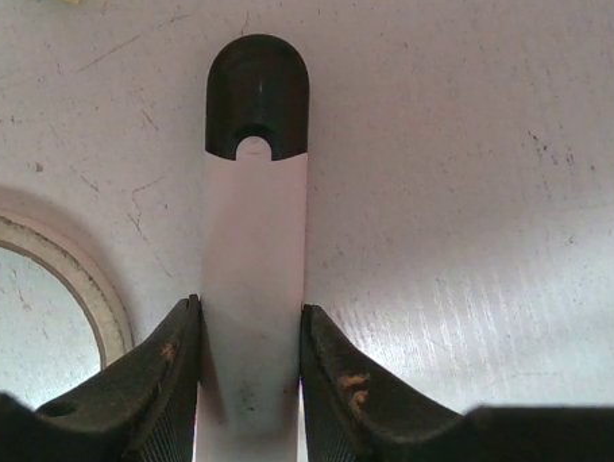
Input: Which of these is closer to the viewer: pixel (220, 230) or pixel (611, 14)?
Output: Pixel (220, 230).
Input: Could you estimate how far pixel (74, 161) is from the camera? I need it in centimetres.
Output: ~15.0 cm.
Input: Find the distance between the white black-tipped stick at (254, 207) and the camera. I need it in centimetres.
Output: ~13.4 cm.
